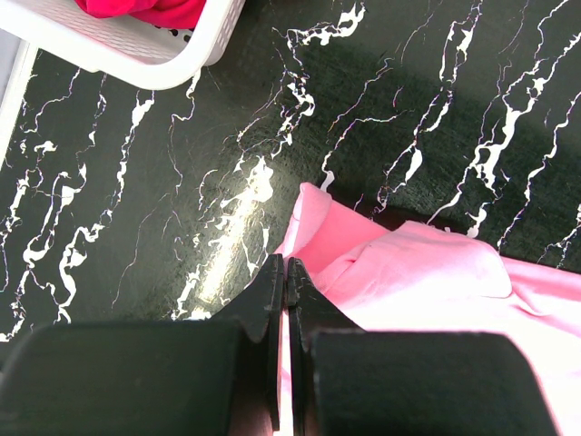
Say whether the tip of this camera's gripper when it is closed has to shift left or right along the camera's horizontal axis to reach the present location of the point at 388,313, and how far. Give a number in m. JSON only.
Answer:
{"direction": "right", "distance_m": 0.072}

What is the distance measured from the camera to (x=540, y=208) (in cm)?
28.2

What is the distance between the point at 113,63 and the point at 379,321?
24.2cm

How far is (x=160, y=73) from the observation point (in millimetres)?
200

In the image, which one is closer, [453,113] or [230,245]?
[453,113]

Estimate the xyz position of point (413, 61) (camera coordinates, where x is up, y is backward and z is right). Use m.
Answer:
(0.127, -0.279, 0.097)

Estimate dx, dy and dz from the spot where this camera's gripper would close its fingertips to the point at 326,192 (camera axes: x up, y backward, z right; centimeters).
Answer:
(4.4, -15.3, 3.1)

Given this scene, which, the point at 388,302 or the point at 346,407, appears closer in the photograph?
the point at 346,407

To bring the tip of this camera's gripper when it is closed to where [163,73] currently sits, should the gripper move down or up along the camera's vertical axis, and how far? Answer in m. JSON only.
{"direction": "up", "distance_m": 0.104}

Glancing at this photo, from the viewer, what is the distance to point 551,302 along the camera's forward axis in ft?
0.90

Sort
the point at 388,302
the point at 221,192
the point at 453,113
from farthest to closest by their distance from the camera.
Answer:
the point at 221,192 > the point at 453,113 > the point at 388,302

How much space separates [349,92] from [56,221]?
299 mm

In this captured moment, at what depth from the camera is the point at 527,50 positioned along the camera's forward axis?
10.52 inches

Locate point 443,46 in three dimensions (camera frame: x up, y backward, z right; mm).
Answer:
(137, -274, 119)

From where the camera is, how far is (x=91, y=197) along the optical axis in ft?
1.09

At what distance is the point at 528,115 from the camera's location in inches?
10.77

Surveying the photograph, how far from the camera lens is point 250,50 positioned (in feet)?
0.96

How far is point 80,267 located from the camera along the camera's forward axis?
34.4 cm

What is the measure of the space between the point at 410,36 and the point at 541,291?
22.6 cm

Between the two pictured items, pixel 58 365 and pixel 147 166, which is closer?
pixel 58 365

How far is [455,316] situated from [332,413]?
0.941ft

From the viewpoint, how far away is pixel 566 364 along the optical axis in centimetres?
28.5

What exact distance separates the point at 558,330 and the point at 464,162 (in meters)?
0.15

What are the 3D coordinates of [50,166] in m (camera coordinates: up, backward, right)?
(0.052, -0.332, -0.229)

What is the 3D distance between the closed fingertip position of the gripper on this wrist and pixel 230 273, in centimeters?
18.6

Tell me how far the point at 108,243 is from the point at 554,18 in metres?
0.42

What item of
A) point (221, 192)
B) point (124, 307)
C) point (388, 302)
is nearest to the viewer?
point (388, 302)
